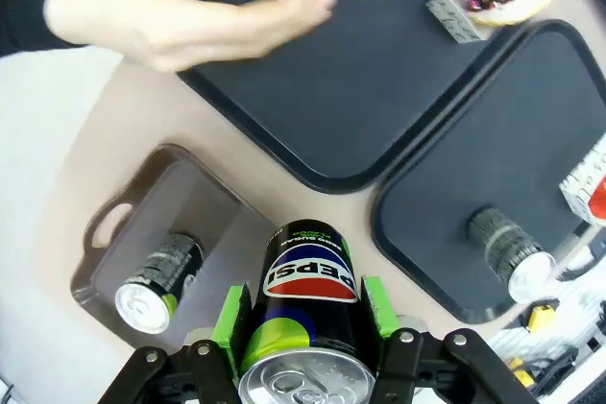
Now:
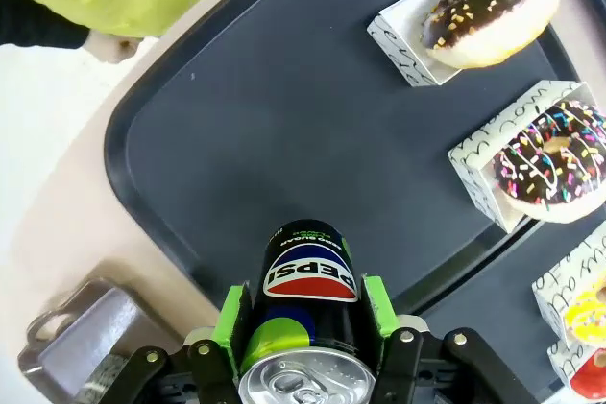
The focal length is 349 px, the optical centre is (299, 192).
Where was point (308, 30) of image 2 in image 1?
out of view
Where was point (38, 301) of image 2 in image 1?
[94, 208]
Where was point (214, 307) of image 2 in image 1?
[264, 158]
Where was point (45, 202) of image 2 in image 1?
[106, 102]
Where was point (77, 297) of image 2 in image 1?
[139, 175]
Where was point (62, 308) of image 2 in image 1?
[124, 193]
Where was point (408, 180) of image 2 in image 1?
[403, 26]
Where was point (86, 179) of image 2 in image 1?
[146, 70]
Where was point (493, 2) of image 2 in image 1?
out of view
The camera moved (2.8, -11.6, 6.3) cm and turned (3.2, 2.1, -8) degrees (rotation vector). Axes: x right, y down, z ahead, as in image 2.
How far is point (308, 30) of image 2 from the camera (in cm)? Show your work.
Match in image 1: out of view, so can't triangulate
Estimated depth ≈ 21.4 cm
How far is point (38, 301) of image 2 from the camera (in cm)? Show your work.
Match in image 1: (94, 208)
Lens distortion: too large to triangulate
Estimated depth ≈ 29.4 cm
